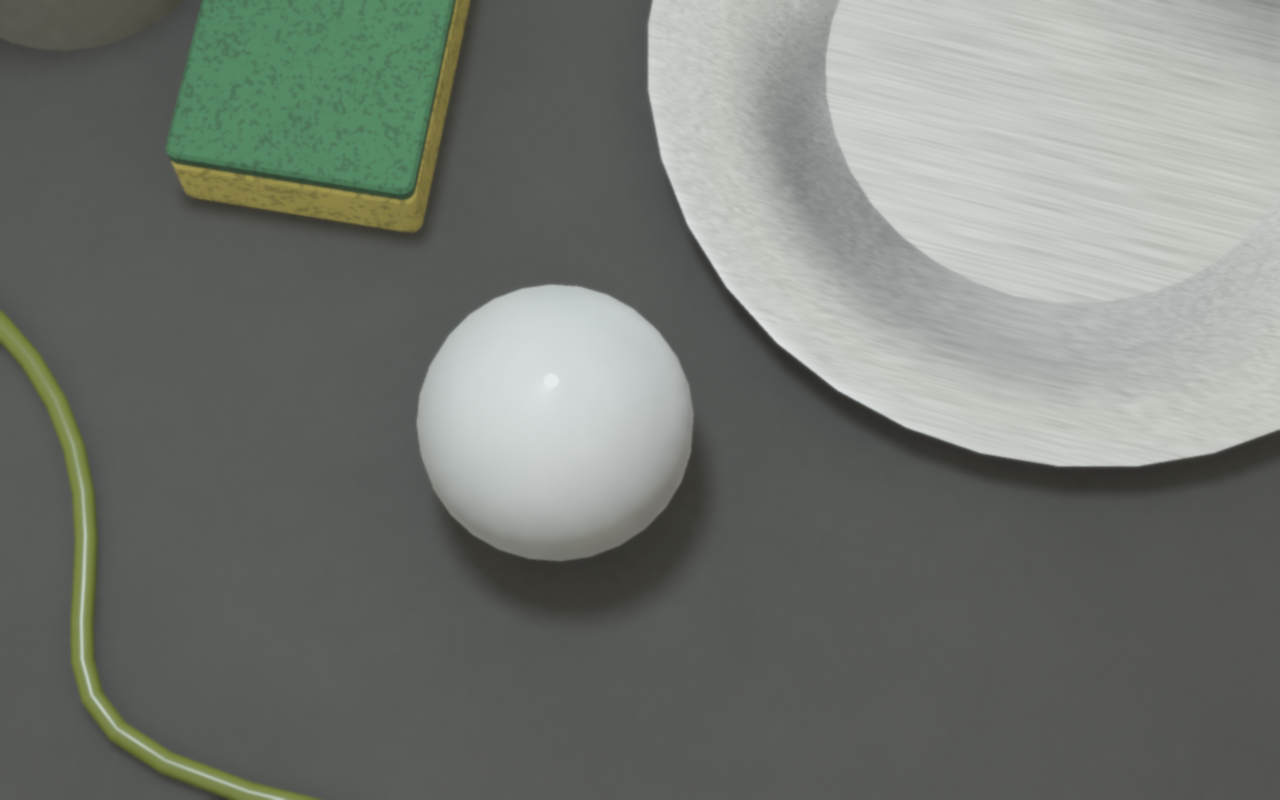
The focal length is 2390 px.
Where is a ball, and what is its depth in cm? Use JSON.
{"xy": [555, 423], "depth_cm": 54.6}
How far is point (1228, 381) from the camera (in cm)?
60.4
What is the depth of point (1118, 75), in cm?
64.0
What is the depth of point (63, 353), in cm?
61.9
